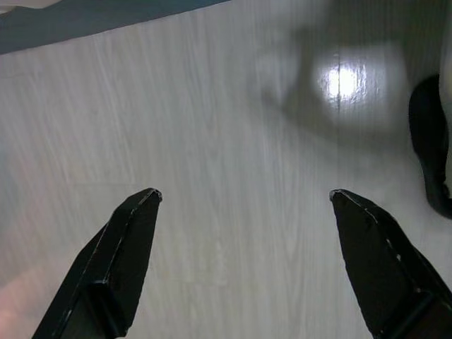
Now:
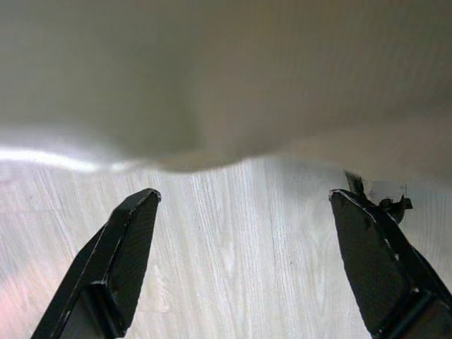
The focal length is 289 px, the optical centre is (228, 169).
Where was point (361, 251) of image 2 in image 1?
on the gripper
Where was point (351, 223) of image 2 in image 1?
on the gripper
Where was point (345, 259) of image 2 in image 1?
on the gripper
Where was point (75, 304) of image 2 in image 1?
on the gripper
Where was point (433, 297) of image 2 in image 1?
on the gripper
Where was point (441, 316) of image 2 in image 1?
on the gripper
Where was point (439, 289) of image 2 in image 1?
on the gripper
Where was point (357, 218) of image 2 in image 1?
on the gripper
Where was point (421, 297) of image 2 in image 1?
on the gripper
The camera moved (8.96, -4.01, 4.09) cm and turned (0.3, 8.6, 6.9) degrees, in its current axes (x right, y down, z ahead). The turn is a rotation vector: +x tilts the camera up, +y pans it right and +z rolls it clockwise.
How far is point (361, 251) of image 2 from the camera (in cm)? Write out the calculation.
Same point in image 1: it moves with the camera, so can't triangulate
Estimated depth: about 8.6 cm
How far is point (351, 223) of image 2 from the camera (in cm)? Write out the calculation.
Same point in image 1: it moves with the camera, so can't triangulate
Estimated depth: about 9.4 cm
